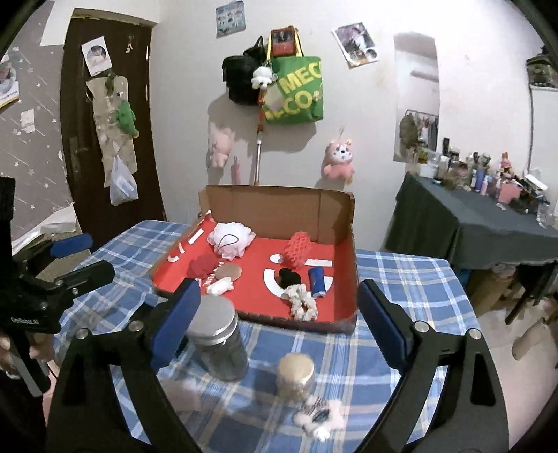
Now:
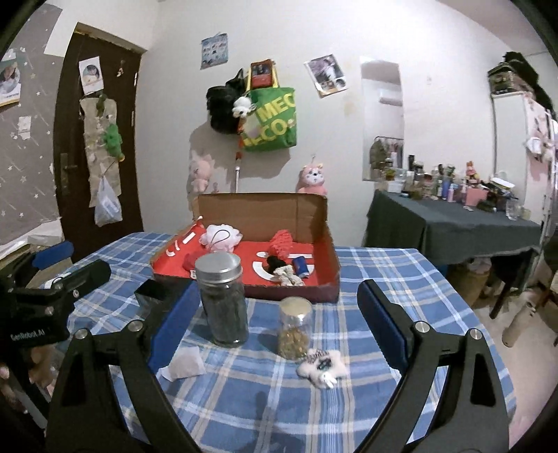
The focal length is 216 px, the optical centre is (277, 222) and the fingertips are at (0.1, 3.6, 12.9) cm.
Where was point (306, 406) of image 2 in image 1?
out of view
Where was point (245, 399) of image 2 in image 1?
[236, 440]
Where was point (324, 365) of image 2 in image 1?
[321, 416]
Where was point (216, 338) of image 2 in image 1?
[213, 374]
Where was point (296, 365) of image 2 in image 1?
[293, 412]
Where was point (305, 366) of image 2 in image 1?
[301, 417]
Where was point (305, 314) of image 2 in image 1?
[308, 377]
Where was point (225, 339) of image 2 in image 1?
[223, 377]
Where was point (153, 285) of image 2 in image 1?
[147, 311]
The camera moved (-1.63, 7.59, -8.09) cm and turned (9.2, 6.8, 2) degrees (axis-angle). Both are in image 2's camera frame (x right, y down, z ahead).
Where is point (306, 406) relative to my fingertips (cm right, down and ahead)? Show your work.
In image 1: out of view, so can't triangulate
Estimated depth ≈ 16.8 cm
Right of the camera ≈ 3.2 cm
Down from the camera ≈ 20.0 cm
From the fingertips = (right, down, depth) − fingertips = (3.2, 20.0, 16.8) − (0.1, 3.6, 12.9) = (3.1, 16.4, 3.9) cm
If I closed now, would that point be between the fingertips? no
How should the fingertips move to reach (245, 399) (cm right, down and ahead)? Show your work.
In image 1: (236, 440)
Lens distortion: too large to triangulate
Estimated depth ≈ 18.0 cm
Right of the camera ≈ -3.6 cm
Down from the camera ≈ 20.0 cm
From the fingertips = (right, down, depth) − fingertips = (-3.6, 20.0, 18.0) − (0.1, 3.6, 12.9) = (-3.7, 16.4, 5.1) cm
If I closed now, would that point be between the fingertips? no
